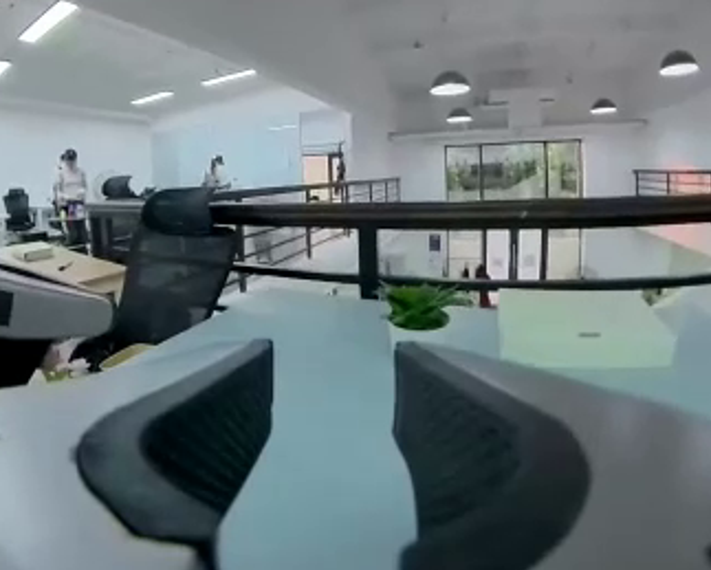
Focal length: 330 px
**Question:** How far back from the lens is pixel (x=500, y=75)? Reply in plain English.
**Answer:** Pixel (x=500, y=75) is at a depth of 17.6 feet.

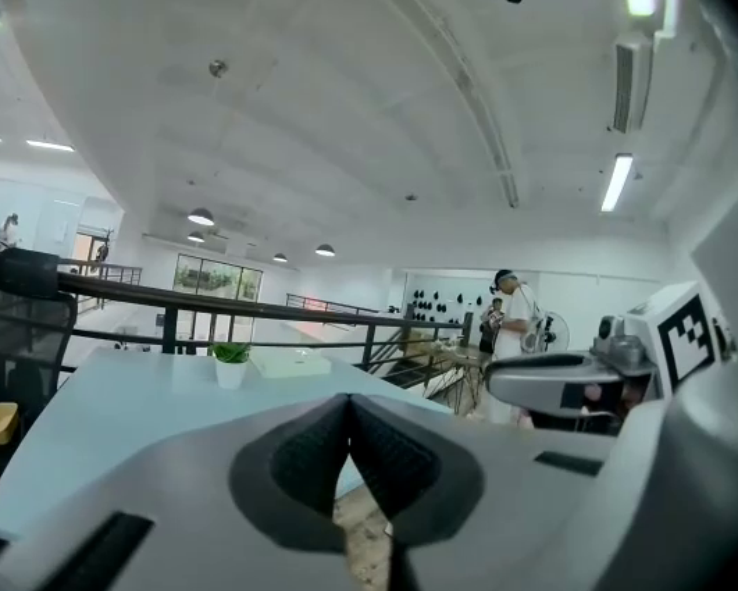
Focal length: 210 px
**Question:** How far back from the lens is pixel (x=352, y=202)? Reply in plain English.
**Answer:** Pixel (x=352, y=202) is at a depth of 15.7 feet.

